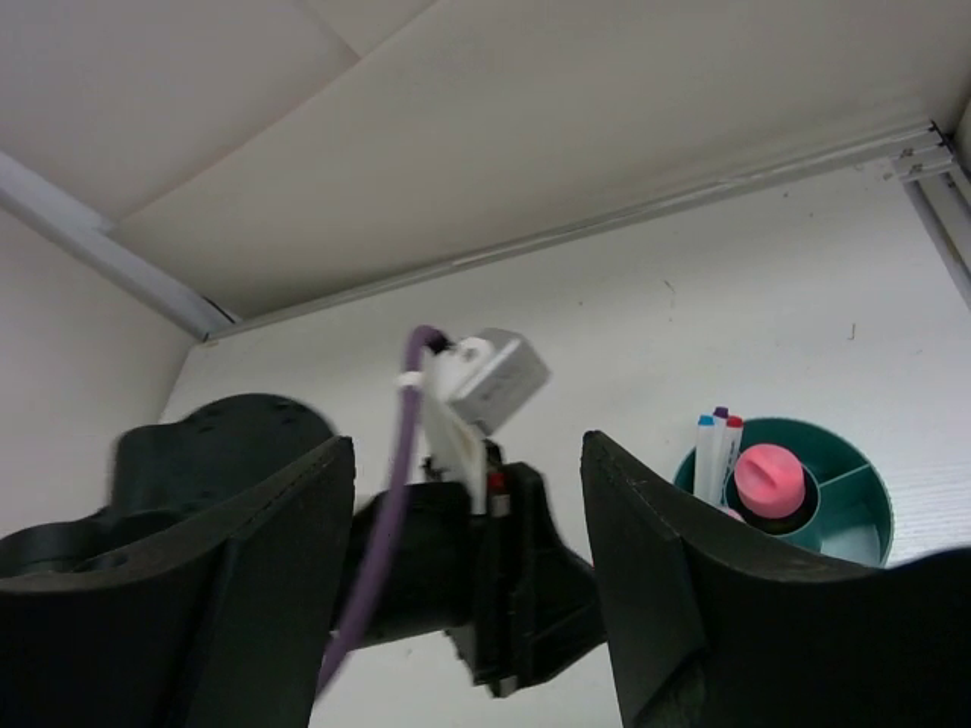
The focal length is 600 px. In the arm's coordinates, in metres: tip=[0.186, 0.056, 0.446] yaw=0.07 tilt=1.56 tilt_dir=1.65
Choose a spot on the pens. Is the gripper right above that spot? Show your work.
Pens: pixel (707, 457)
Going straight down, the gripper lands at: (716, 717)
Gap right in the image ≈ 0.044 m
Gap up in the image ≈ 0.161 m
Image right, in the arm's axes = (cos(yaw), sin(yaw)) = (cos(0.07), sin(0.07)) = (0.998, 0.070)
Image up, in the arm's axes = (-sin(yaw), cos(yaw)) = (-0.070, 0.998)
Move = gap right * image right + gap up * image up = 0.044 * (0.998, 0.070) + 0.161 * (-0.070, 0.998) = (0.033, 0.164) m
New position = tip + move = (0.186, 0.056) + (0.033, 0.164) = (0.219, 0.220) m
Length of the move = sqrt(0.033^2 + 0.164^2) = 0.167 m
Lined up (within 0.02 m)? 0.167 >= 0.02, so no
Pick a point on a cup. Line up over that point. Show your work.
Cup: pixel (850, 508)
Going straight down, the gripper lands at: (716, 717)
Gap right in the image ≈ 0.136 m
Gap up in the image ≈ 0.129 m
Image right, in the arm's axes = (cos(yaw), sin(yaw)) = (cos(0.07), sin(0.07)) = (0.998, 0.070)
Image up, in the arm's axes = (-sin(yaw), cos(yaw)) = (-0.070, 0.998)
Move = gap right * image right + gap up * image up = 0.136 * (0.998, 0.070) + 0.129 * (-0.070, 0.998) = (0.127, 0.138) m
New position = tip + move = (0.186, 0.056) + (0.127, 0.138) = (0.313, 0.194) m
Length of the move = sqrt(0.127^2 + 0.138^2) = 0.188 m
Lined up before moving (within 0.02 m)? 0.188 >= 0.02, so no
